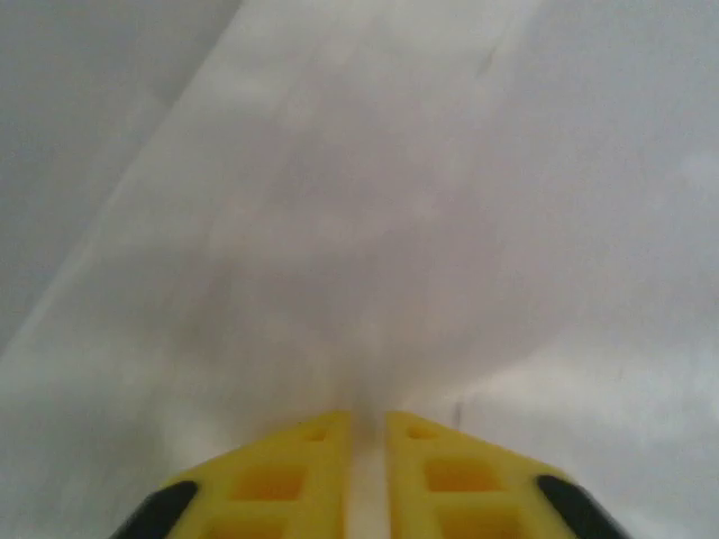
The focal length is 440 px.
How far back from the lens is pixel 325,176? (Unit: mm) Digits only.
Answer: 85
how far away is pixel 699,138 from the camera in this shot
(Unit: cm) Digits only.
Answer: 11.4
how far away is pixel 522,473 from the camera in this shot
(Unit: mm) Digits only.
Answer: 65
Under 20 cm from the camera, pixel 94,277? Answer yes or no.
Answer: Yes.
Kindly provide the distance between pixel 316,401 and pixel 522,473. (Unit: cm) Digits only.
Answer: 4.1
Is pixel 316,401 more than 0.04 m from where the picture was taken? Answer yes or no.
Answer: Yes.
